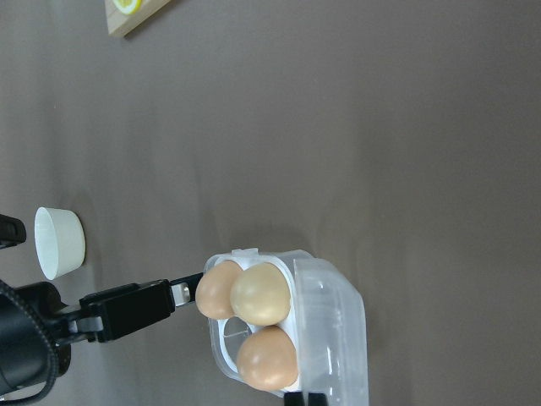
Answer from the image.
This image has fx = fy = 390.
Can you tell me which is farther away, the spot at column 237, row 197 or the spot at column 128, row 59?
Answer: the spot at column 128, row 59
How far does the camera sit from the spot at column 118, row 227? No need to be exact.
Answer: ~538 millimetres
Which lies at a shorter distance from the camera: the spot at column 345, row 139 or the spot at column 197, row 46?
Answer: the spot at column 345, row 139
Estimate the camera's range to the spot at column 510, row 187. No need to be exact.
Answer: ~199 millimetres
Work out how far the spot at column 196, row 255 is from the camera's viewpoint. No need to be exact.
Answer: ~408 millimetres
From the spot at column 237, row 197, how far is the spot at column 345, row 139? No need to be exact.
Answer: ~124 millimetres
